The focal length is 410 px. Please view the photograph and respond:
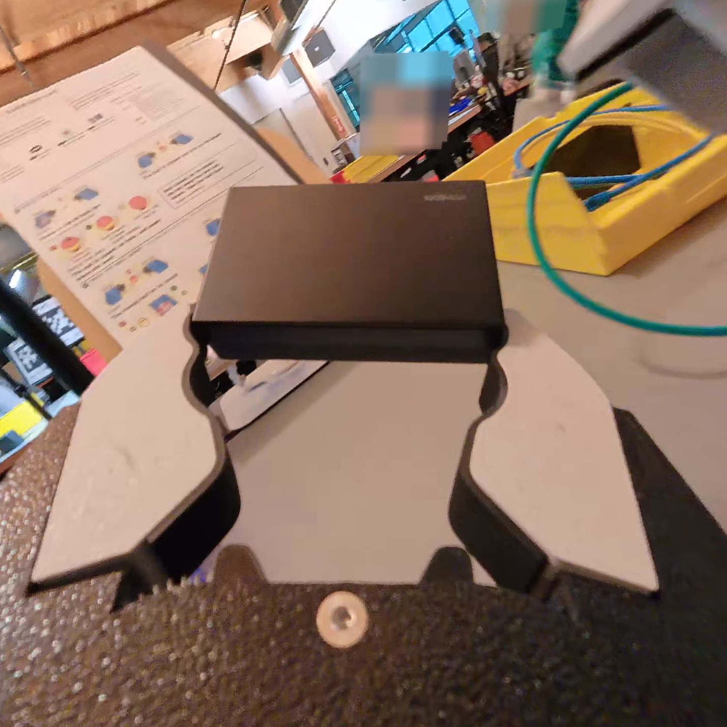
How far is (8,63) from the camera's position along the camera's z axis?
3737mm

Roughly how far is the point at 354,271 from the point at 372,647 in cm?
8.7

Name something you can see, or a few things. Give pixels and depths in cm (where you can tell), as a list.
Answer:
- yellow bin [598, 230]: 31.7 cm
- worktop [651, 404]: 23.5 cm
- cords [634, 181]
- switch [352, 258]: 11.6 cm
- table [683, 441]: 21.0 cm

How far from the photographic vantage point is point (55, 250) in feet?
1.387

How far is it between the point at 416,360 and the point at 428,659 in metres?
0.078

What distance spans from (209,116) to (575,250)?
0.471 meters

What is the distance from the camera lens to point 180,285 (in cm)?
43.8

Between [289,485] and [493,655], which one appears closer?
[493,655]

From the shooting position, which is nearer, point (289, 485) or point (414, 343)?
point (414, 343)

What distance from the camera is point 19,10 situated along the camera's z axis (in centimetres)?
301.7

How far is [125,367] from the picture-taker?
0.093 m

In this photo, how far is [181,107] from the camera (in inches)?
19.96

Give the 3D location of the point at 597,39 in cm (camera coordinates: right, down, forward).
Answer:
(7.3, -10.3, 12.7)

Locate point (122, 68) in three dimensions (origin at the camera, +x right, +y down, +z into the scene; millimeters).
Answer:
(-333, -409, 523)

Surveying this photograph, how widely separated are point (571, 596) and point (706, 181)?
398mm

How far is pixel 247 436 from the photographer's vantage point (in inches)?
18.89

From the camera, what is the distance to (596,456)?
0.254 ft
